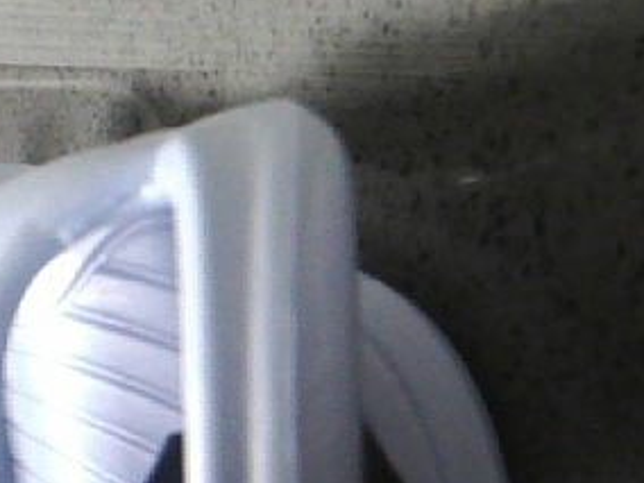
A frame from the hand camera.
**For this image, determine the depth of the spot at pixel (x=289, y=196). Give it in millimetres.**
89 millimetres.

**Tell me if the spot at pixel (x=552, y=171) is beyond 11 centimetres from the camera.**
Yes.

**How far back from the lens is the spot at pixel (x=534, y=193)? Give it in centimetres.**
15.7 centimetres.

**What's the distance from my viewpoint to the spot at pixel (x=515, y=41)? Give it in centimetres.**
15.9 centimetres.

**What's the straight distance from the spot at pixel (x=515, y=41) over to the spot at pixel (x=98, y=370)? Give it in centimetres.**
7.4 centimetres.

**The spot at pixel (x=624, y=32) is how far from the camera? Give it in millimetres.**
140 millimetres.

